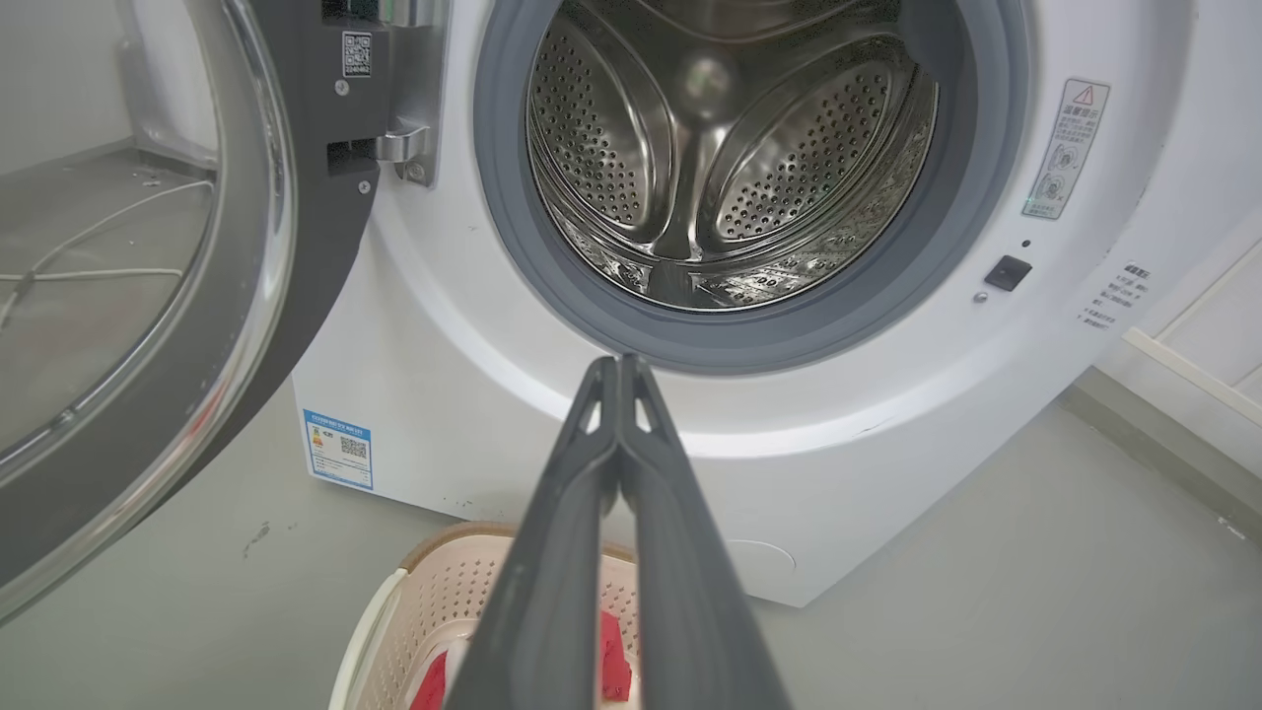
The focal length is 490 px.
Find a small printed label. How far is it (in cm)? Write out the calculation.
Pixel: (1085, 97)
Endpoints: (1044, 218), (1089, 82)
Span in pixels = sqrt((1089 - 1044)^2 + (218 - 82)^2) = 143 px
True span: about 8.1 cm
Depth = focal length * true span / span in pixels = 490 * 8.1 / 143 = 27.8 cm
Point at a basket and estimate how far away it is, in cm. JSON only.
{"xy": [422, 612], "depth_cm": 43.7}
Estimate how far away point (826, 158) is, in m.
0.674
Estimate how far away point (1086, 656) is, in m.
0.681
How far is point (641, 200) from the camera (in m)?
0.734
